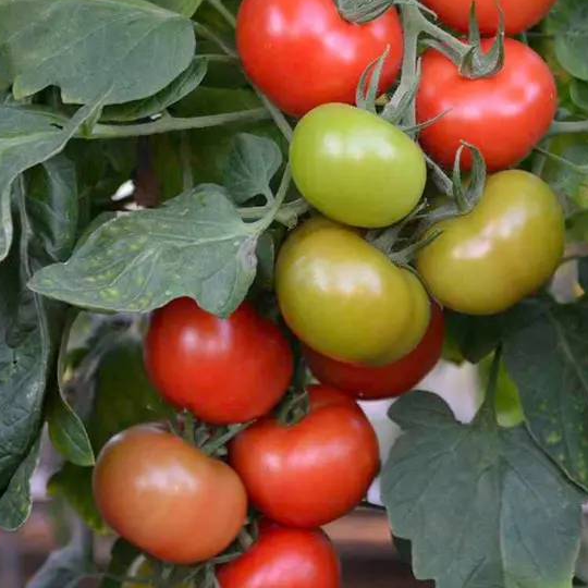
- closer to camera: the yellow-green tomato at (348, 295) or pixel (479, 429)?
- The yellow-green tomato at (348, 295).
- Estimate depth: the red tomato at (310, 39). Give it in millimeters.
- Roughly 693 millimeters.
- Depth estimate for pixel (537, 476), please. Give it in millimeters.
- Roughly 761 millimeters.
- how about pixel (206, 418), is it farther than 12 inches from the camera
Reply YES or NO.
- YES.
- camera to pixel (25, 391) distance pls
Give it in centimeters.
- Roughly 70.9 centimeters.
